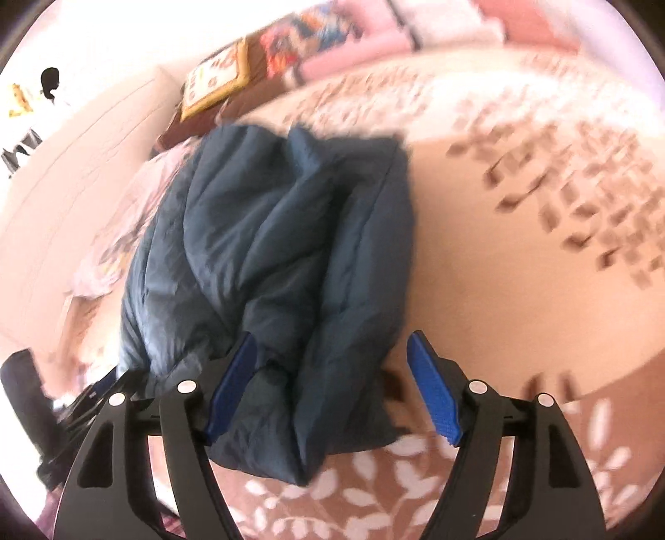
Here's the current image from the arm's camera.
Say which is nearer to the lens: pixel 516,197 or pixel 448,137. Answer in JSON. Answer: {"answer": "pixel 516,197"}
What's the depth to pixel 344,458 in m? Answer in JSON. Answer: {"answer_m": 0.153}
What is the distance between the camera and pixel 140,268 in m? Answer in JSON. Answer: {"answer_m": 0.184}
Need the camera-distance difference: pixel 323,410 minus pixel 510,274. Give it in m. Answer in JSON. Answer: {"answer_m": -0.056}
